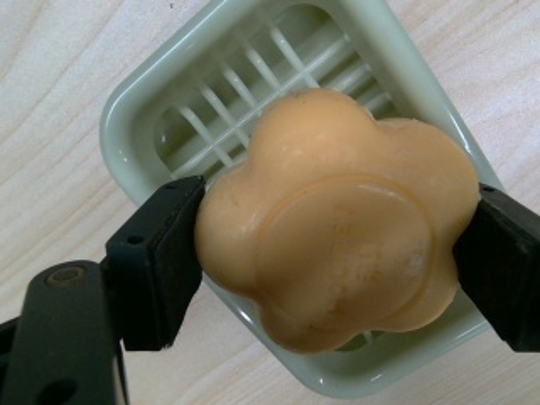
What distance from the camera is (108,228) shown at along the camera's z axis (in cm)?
14.8

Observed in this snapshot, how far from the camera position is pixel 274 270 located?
0.077 metres

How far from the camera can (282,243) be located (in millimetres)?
75

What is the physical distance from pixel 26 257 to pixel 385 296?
5.74 inches

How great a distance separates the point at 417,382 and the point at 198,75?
150 mm

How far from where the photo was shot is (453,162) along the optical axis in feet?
0.250

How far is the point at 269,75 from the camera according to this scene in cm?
11.3

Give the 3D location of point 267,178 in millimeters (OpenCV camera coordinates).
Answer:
(0, -5, 75)

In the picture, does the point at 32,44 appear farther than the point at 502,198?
Yes

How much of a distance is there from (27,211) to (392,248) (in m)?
0.141

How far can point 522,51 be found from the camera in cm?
11.3

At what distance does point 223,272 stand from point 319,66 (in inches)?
2.85

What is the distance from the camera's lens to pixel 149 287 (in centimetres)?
7.2

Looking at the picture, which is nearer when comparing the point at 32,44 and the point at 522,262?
the point at 522,262

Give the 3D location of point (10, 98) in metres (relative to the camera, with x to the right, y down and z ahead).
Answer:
(-0.092, -0.037, 0.137)

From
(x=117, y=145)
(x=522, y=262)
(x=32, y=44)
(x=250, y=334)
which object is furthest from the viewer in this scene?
(x=250, y=334)

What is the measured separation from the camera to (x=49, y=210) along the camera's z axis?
14.8 cm

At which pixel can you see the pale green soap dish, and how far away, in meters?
[132,108], 0.103 meters
